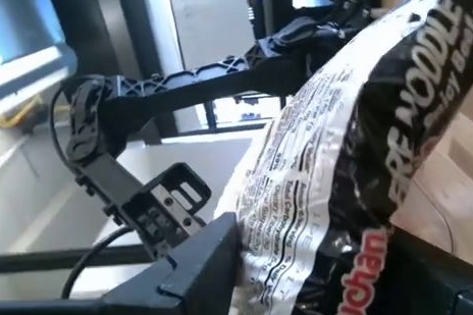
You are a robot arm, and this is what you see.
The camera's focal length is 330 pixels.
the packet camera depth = 7.9 cm
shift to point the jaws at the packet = right by 0.0 cm, then up by 2.3 cm
